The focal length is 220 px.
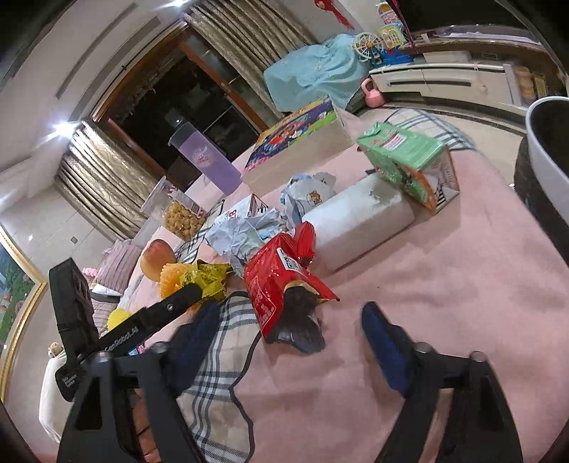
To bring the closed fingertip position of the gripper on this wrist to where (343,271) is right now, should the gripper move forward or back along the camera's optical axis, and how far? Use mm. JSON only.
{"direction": "forward", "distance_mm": 32}

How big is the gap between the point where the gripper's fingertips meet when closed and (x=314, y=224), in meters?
0.068

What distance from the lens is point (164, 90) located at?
2.196 metres

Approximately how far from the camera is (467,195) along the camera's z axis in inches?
4.68

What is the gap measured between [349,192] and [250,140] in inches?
143.97

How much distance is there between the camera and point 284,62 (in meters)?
1.657

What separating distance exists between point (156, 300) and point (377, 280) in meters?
0.430

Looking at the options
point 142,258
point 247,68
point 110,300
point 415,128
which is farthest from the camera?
point 247,68

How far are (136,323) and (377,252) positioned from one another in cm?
18.6

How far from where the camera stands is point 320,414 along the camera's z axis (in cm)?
10.1

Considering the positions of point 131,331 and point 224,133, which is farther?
point 224,133

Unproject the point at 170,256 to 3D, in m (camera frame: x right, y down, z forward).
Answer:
(-0.263, 0.026, 0.435)

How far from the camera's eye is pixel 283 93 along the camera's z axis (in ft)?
5.821

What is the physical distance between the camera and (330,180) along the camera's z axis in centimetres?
20.1

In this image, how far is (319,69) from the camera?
1.386 metres

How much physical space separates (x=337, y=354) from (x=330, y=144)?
0.256 metres

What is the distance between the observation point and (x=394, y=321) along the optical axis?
11.2 centimetres

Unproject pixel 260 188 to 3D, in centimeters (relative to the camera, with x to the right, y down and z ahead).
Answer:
(-4.7, -8.9, 33.8)

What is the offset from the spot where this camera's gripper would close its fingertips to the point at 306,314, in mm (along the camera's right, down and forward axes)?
(9, 6, 1)

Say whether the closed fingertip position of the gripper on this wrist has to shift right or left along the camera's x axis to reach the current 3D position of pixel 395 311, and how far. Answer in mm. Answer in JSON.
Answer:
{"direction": "right", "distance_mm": 62}

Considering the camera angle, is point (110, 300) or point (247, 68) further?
point (247, 68)

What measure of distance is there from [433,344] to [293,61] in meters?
2.349

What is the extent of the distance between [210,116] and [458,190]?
3.593 metres

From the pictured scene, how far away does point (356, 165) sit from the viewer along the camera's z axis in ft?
0.755

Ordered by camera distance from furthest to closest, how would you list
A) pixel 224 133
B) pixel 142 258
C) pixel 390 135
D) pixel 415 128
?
pixel 224 133 → pixel 142 258 → pixel 415 128 → pixel 390 135

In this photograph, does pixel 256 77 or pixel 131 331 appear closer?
pixel 131 331

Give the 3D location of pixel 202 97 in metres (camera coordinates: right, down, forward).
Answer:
(-1.303, -2.204, 2.551)
